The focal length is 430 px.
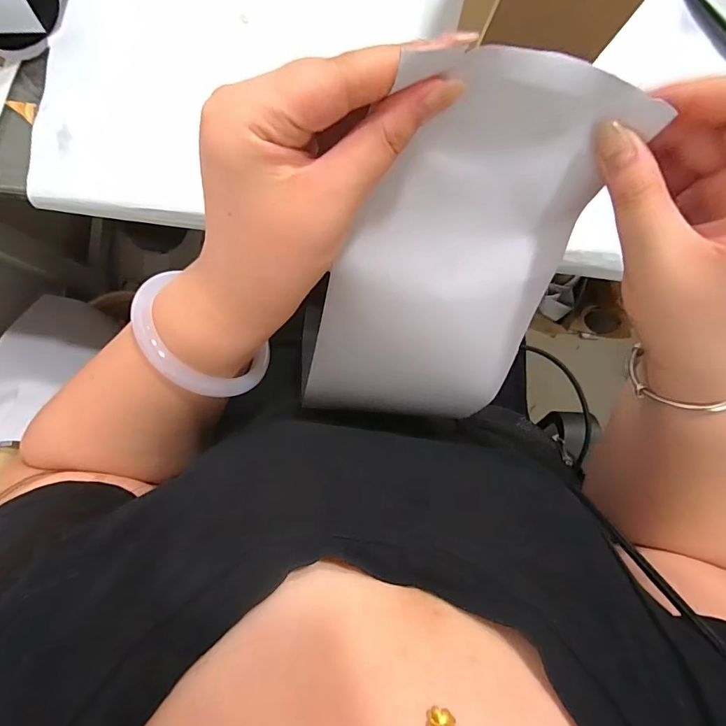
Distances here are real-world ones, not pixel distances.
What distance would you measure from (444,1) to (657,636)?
581 millimetres

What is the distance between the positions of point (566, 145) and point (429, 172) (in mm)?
64

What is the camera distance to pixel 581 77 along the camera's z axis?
0.173 meters

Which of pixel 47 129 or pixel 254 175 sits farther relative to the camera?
pixel 47 129

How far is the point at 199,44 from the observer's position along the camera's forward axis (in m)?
0.435

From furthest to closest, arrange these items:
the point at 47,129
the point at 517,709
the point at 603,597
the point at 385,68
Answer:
the point at 47,129 > the point at 603,597 > the point at 517,709 > the point at 385,68

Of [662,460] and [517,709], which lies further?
[662,460]

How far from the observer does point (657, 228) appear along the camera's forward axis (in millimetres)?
186

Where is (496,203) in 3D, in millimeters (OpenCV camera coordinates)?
(67, -80, 213)

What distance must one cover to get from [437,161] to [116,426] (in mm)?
235

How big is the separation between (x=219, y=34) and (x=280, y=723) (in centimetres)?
55.6

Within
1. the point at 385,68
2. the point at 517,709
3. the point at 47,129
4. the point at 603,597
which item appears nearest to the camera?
the point at 385,68

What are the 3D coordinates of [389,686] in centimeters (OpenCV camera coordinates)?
(1.1, 13.0, 17.2)

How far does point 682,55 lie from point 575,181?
481mm

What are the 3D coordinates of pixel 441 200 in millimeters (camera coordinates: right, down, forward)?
(39, -80, 211)

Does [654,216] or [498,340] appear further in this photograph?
[498,340]

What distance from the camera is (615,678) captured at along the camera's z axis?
0.183 m

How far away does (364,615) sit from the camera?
0.635 feet

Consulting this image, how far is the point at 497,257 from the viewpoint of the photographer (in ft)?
0.764

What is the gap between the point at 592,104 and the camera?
0.182m

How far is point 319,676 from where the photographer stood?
0.167 meters

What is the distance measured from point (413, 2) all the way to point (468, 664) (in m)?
0.587

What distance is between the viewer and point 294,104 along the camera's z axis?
15.2 centimetres
